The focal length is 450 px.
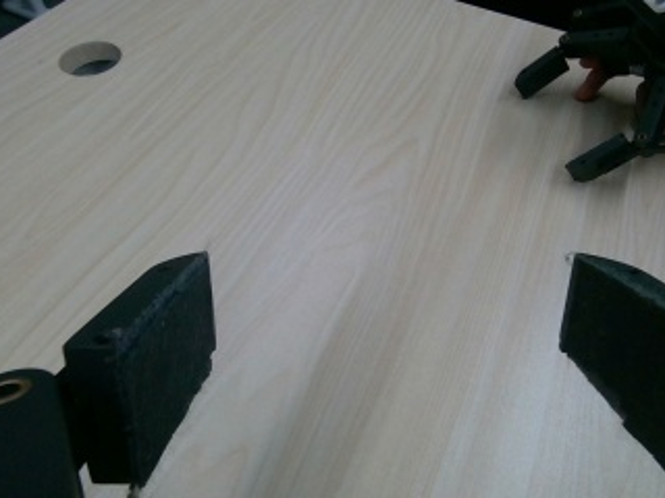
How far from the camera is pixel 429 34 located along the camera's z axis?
0.419m

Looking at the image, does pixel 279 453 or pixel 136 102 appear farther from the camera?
pixel 136 102

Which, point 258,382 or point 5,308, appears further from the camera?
point 5,308

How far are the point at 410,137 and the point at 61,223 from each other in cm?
24.5

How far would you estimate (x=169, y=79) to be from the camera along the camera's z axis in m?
0.371

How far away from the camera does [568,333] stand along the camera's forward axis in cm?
9.0

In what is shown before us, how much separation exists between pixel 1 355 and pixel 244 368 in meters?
0.127

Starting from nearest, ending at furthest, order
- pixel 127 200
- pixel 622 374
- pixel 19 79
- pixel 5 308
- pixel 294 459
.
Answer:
pixel 622 374 → pixel 294 459 → pixel 5 308 → pixel 127 200 → pixel 19 79

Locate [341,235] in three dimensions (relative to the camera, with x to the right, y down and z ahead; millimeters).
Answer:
(6, -9, 288)

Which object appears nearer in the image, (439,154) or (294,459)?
(294,459)

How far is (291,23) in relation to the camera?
0.421 meters

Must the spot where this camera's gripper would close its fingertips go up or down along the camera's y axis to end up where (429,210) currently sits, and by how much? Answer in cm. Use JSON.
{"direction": "up", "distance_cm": 3.3}

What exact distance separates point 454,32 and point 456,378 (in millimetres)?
336

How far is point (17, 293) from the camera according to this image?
0.857ft

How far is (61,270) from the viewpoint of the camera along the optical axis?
0.270 metres

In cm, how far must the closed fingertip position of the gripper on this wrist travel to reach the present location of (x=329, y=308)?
14.9

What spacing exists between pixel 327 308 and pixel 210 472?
10.1cm

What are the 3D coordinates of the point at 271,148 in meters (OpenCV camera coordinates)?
(-0.044, -0.073, 0.330)

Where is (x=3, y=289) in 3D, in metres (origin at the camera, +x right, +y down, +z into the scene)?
(-0.188, 0.023, 0.263)

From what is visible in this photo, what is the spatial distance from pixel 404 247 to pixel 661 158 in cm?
22.5

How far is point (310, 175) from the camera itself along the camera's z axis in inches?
12.44

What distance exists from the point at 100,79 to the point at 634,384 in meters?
0.412

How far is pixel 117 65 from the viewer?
0.381 m

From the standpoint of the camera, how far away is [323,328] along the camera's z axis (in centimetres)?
25.2

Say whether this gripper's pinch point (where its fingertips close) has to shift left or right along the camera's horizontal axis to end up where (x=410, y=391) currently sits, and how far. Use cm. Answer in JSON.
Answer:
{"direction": "right", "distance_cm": 2.7}

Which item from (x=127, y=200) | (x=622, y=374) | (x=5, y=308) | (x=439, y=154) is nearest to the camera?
(x=622, y=374)

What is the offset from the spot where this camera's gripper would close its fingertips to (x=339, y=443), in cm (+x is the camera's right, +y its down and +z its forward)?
(-1.0, 8.7, 10.7)
